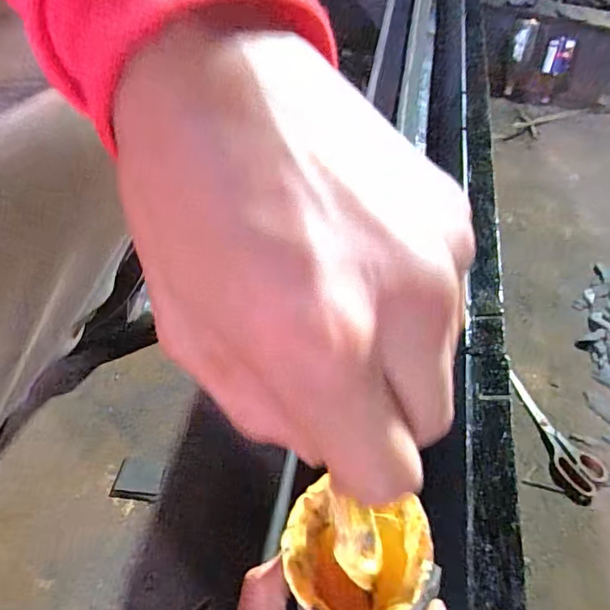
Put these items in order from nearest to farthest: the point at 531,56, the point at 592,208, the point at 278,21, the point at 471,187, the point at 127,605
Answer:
the point at 278,21, the point at 127,605, the point at 471,187, the point at 592,208, the point at 531,56

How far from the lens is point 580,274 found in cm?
99.5

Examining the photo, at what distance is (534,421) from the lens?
788 millimetres

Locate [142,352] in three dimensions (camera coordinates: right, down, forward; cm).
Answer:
(-26.0, 7.6, 80.2)

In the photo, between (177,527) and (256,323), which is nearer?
(256,323)

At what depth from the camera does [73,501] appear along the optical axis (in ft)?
2.163

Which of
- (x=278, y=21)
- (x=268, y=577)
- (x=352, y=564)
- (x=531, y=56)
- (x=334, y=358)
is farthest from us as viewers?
(x=531, y=56)

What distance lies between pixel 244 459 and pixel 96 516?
20.2cm

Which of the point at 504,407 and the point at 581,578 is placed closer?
the point at 504,407

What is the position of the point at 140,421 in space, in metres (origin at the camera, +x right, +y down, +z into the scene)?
(-0.241, 0.170, 0.734)

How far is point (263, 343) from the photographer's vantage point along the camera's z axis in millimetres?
97

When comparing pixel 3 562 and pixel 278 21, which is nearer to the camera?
pixel 278 21

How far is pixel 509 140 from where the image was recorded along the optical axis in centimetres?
126.5

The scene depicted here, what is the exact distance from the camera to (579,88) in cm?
134.1

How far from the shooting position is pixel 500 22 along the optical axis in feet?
4.294

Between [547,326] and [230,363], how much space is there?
0.920 meters

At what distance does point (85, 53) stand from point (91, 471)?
680mm

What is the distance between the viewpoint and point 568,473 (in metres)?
0.741

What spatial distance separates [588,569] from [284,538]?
2.135ft

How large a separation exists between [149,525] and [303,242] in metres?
0.660

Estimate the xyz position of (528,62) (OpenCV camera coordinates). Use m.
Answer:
(0.597, -0.647, 1.338)

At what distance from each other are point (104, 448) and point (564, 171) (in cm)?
118.3

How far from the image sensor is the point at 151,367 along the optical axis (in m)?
0.788
